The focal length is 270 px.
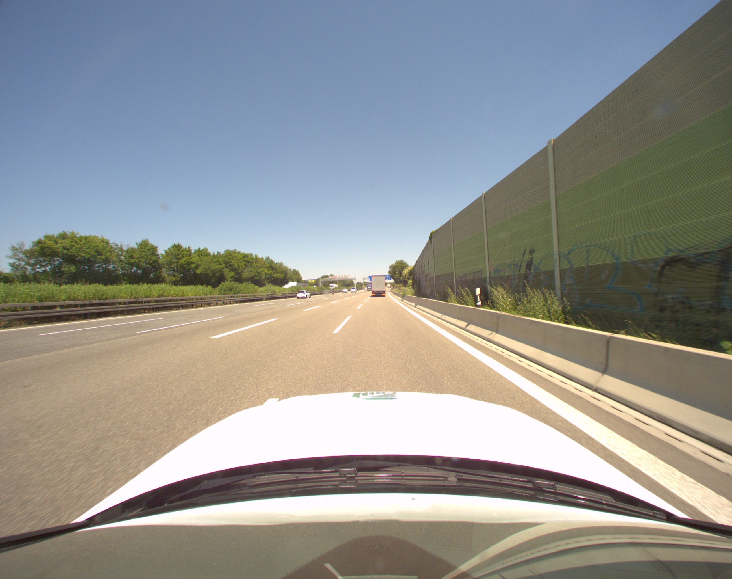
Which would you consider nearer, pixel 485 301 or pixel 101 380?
pixel 101 380

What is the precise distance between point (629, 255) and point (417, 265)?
33.3 meters

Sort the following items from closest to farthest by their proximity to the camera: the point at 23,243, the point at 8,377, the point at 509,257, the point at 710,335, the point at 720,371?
the point at 720,371, the point at 710,335, the point at 8,377, the point at 509,257, the point at 23,243

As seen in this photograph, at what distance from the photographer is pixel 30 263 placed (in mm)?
32612

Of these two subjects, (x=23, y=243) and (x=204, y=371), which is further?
(x=23, y=243)

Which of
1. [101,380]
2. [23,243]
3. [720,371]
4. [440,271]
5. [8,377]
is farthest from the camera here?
[23,243]

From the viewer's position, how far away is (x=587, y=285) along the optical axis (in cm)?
655

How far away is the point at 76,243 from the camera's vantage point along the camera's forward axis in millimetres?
36923

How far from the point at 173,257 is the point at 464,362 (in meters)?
67.3

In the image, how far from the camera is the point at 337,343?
7.87m

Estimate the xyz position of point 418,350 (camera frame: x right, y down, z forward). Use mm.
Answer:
(1161, 1509, 6656)

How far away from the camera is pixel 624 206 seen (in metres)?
5.50

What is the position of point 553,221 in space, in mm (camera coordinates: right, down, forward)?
(5063, -1821, 7606)

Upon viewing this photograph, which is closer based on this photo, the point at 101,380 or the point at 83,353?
the point at 101,380

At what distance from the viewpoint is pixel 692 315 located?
4424mm

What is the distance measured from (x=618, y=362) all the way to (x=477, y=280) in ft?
29.7

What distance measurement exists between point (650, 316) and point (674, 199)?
2.04 metres

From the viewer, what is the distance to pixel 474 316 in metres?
9.32

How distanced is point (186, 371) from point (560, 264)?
30.5ft

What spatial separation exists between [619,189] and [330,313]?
588 inches

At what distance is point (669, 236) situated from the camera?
15.5 ft

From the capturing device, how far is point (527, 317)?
6.97 meters

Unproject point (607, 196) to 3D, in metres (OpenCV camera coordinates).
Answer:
(5.05, -1.93, 5.86)
